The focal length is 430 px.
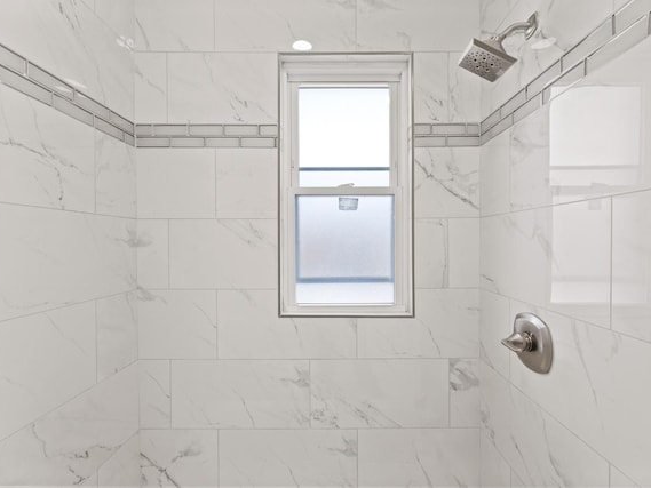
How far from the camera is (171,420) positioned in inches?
69.6

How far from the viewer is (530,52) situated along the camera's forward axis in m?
1.27

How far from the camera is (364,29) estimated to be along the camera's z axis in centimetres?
172

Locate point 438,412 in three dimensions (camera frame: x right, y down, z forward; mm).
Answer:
(467, 692, 1738)

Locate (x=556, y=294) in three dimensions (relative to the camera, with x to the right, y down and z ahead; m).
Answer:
(0.62, 0.13, 1.12)

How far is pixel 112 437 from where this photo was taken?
1562 mm

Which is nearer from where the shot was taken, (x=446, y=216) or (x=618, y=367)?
(x=618, y=367)

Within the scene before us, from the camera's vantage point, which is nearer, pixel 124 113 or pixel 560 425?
pixel 560 425

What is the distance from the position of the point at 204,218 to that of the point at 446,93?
1.11 m

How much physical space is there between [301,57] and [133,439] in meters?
1.69

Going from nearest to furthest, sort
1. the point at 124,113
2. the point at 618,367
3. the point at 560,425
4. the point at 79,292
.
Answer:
the point at 618,367, the point at 560,425, the point at 79,292, the point at 124,113

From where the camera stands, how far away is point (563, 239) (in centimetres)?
108

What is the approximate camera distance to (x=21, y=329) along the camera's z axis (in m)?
1.11

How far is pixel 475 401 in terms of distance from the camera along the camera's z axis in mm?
1727

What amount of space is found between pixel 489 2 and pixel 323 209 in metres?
1.04

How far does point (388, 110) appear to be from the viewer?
1.86 metres

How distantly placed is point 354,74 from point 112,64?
938 millimetres

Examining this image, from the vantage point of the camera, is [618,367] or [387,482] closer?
[618,367]

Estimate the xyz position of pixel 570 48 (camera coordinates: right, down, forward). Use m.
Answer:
(0.62, -0.49, 1.05)

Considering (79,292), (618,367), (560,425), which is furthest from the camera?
(79,292)

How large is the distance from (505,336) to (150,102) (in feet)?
5.37

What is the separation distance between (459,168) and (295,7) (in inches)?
36.6

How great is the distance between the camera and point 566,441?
1072mm
